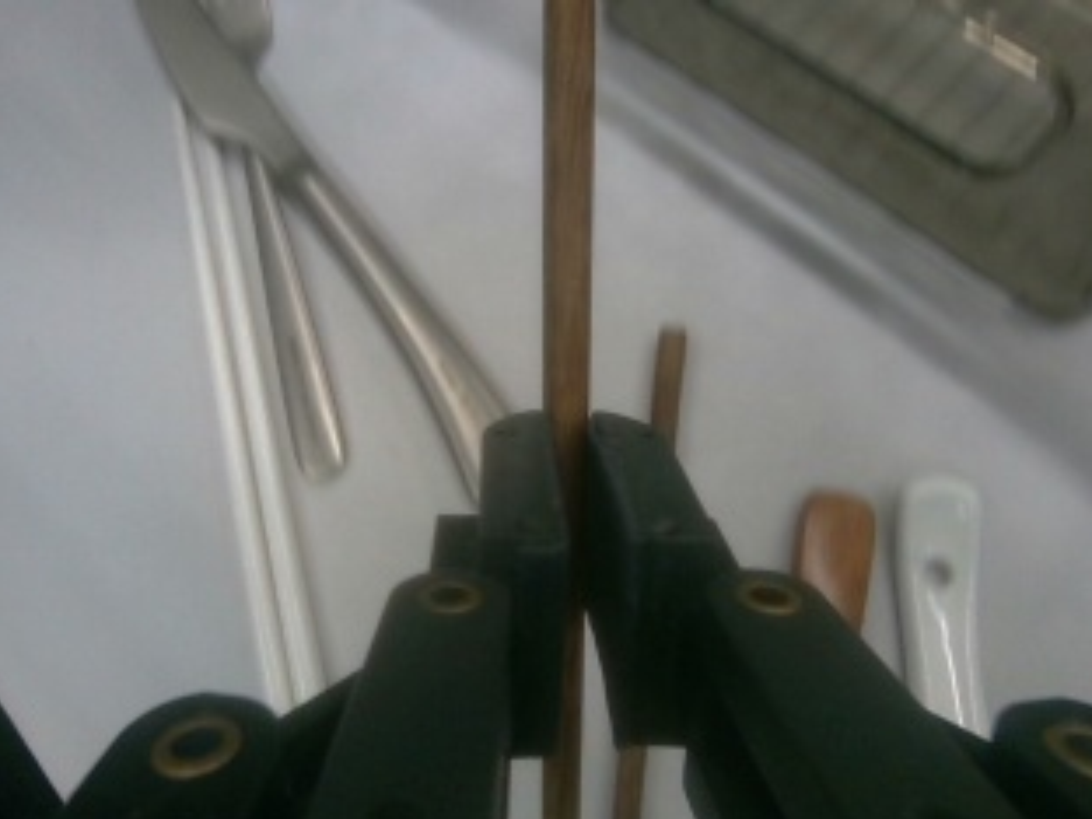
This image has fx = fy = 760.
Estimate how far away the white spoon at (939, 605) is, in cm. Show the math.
True span ≈ 1.5 cm
Opposite edges: (901, 607), (975, 604)
Span in pixels = √((975 - 901)² + (607 - 604)²) = 74 px
Distance = focal length · true span / span in pixels = 760 · 1.5 / 74 = 15.4 cm
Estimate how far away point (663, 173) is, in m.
0.202
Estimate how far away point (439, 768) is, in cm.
5.0
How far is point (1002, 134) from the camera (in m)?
0.144
